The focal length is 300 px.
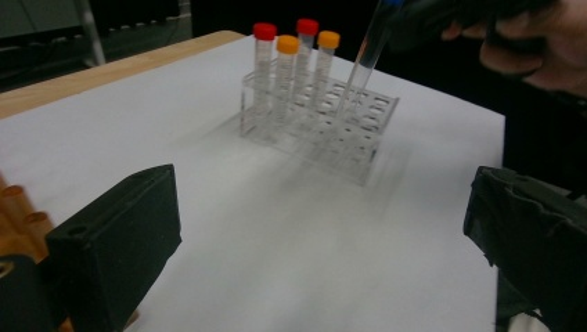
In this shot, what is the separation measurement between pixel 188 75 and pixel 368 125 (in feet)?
1.00

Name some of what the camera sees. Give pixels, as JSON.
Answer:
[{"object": "clear rack", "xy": [360, 136]}]

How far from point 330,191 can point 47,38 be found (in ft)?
7.32

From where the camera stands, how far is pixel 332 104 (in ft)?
1.01

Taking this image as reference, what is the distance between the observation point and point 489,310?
9.06 inches

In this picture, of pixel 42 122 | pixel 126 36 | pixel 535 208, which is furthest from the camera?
pixel 126 36

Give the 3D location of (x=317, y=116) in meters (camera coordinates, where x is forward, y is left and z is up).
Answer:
(0.299, -0.024, 0.049)

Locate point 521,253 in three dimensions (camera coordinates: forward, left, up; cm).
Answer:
(7.0, -5.4, -2.1)

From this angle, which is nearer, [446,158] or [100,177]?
[100,177]

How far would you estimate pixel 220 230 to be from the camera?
0.836 feet

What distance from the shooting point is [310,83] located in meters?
0.34

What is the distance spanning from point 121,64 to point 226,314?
18.42 inches

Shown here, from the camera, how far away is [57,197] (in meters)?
0.26

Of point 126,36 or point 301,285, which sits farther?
point 126,36

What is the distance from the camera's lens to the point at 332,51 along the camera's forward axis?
1.042 ft

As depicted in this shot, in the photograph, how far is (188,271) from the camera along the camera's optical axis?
22.3cm

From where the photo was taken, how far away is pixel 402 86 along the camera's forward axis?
1.762 feet

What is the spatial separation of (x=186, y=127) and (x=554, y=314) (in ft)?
1.16
